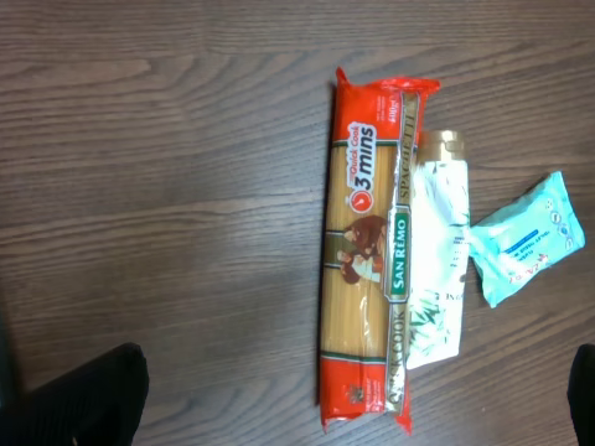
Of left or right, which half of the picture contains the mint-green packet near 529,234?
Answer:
Right.
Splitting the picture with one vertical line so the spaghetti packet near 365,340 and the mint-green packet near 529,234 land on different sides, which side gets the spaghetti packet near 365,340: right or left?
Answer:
Left.
